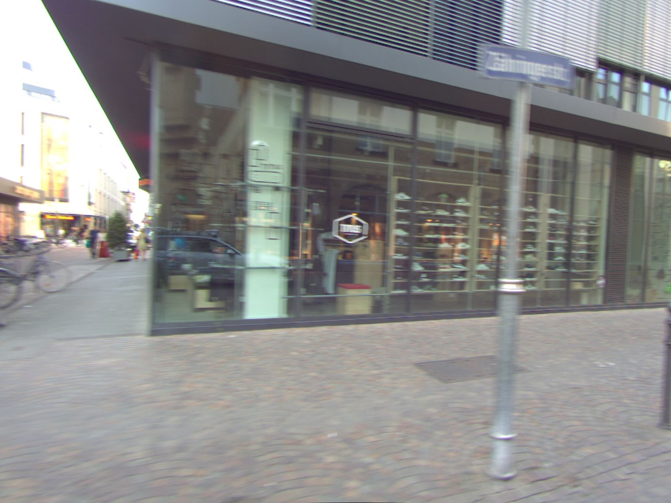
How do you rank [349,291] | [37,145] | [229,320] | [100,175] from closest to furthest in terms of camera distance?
[229,320], [349,291], [37,145], [100,175]

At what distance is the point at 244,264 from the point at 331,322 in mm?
1653

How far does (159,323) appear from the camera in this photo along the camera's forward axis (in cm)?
580

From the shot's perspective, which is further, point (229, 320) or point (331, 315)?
point (331, 315)

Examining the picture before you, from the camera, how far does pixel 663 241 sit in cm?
1118

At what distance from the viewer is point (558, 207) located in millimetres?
8741

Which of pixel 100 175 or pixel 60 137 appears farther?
pixel 100 175

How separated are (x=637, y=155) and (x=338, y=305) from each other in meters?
8.73

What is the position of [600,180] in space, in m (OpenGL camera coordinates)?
(6.26, 1.63, -9.41)

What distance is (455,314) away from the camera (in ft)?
25.2

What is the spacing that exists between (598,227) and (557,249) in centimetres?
149

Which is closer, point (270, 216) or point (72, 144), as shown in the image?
point (270, 216)

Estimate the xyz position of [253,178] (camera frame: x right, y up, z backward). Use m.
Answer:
(-1.27, 1.09, -6.51)

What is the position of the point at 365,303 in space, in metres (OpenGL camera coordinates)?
(0.53, -0.88, -7.25)

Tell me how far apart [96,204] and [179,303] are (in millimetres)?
82848

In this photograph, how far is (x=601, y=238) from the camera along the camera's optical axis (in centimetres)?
941

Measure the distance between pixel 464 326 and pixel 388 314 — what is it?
130 centimetres

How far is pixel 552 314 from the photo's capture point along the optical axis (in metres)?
8.18

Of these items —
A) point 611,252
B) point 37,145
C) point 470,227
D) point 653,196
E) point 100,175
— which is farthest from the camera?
point 100,175

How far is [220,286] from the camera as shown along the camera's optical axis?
658 cm

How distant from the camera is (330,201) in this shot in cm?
2234

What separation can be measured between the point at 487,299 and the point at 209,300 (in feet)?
22.0

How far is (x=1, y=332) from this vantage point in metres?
5.87
